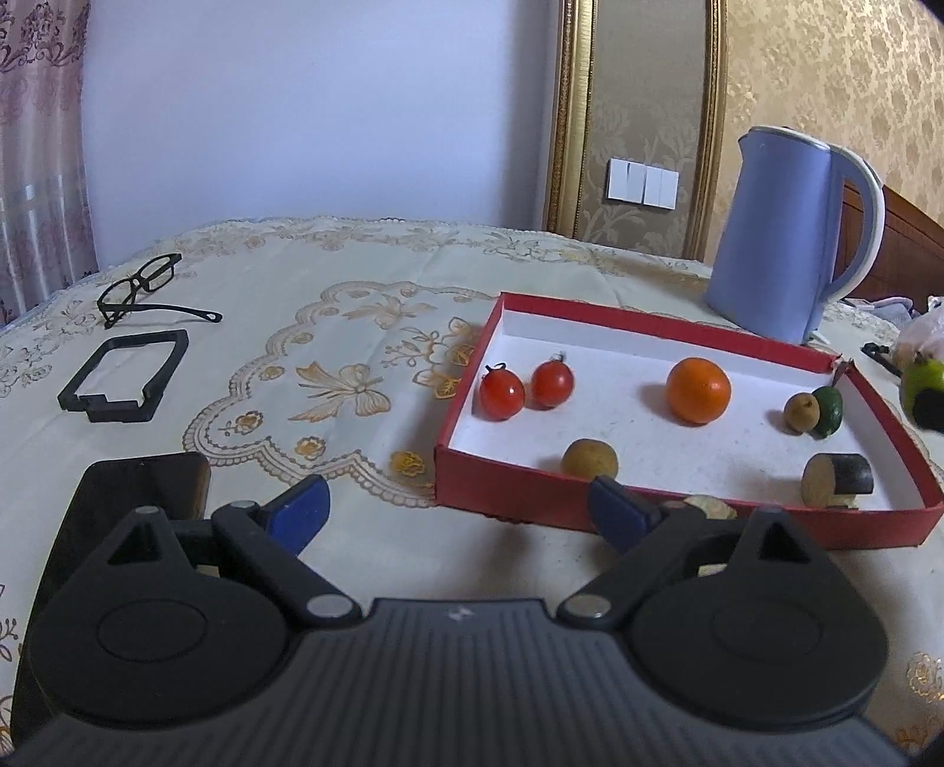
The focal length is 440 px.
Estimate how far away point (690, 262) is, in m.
0.646
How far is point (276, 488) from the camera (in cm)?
19.0
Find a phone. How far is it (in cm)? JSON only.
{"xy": [175, 483], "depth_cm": 17.1}
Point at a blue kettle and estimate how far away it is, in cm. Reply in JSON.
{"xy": [772, 283], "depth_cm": 37.3}
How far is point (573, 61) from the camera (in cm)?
70.0
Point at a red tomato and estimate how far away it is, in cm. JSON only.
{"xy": [500, 390], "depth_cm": 23.8}
